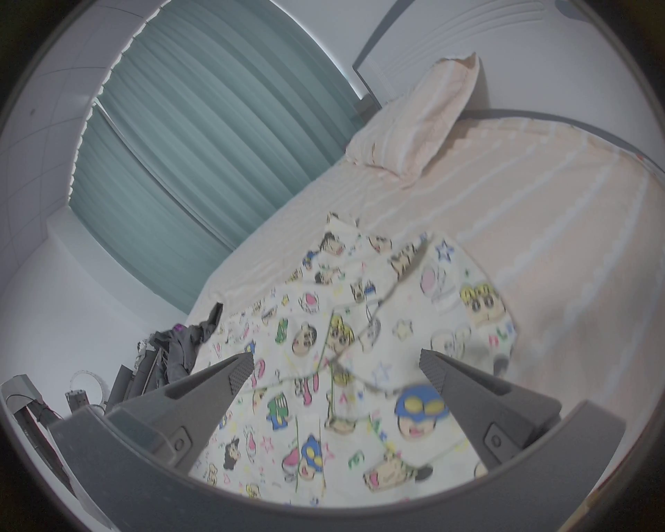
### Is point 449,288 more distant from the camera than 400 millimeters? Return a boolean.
false

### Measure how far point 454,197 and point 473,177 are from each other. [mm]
about 67 millimeters

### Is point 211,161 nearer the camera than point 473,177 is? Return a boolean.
false

